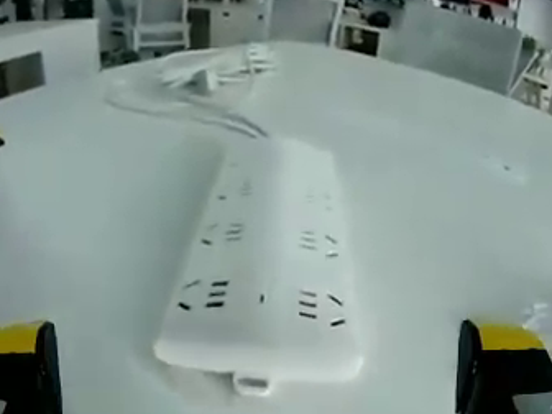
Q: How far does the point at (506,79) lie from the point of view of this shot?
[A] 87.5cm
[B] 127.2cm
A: [A]
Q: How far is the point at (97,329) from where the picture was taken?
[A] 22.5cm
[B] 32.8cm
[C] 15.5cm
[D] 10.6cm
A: [C]
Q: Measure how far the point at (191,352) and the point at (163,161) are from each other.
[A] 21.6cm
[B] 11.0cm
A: [A]
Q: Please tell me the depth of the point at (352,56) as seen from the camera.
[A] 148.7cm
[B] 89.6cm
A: [B]
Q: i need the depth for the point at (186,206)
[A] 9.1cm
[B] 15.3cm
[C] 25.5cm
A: [C]
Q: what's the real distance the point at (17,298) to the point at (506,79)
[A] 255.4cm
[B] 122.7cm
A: [B]
